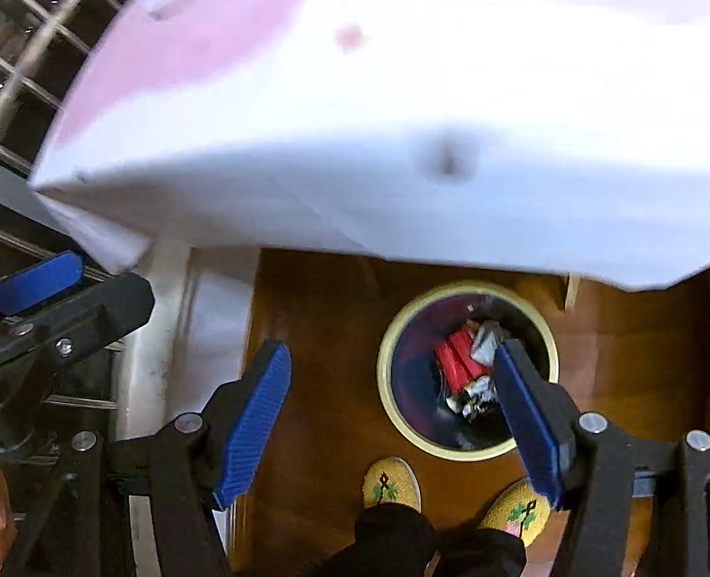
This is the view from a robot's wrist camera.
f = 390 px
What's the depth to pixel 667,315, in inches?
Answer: 21.6
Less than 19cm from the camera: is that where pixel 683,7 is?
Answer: yes
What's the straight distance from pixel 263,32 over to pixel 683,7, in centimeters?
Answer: 19.7
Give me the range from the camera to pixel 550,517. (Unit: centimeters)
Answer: 56.7
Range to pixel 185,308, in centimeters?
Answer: 66.3
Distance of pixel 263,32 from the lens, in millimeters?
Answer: 165
